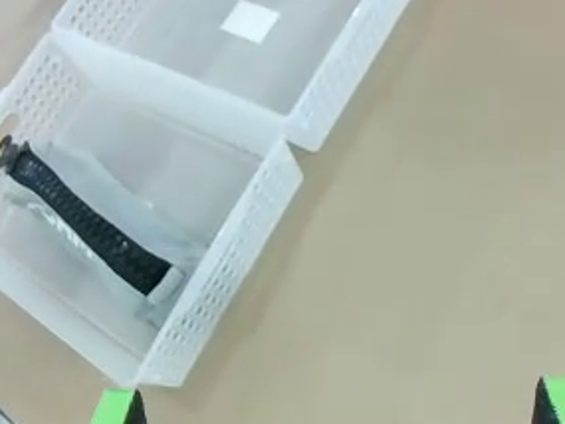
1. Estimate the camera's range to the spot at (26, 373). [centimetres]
59.8 cm
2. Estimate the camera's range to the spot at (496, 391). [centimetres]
45.6 cm
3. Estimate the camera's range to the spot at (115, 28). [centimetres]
69.5 cm
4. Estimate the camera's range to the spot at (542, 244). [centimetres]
48.1 cm
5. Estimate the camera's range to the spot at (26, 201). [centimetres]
64.7 cm
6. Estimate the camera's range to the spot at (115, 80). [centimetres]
64.4 cm
